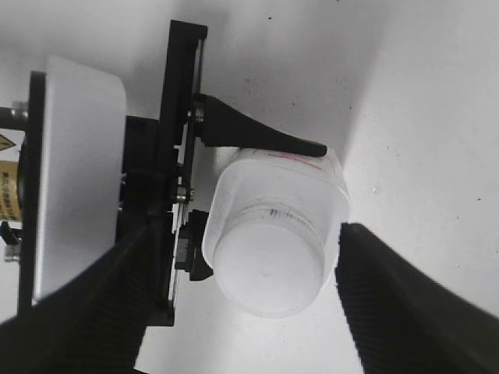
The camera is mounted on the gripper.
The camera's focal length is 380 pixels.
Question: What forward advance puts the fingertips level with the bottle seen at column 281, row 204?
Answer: Approx. 2.3 centimeters

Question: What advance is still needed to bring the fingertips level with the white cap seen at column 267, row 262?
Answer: Approx. 0.6 centimeters

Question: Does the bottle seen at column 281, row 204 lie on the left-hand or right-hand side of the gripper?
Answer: Right

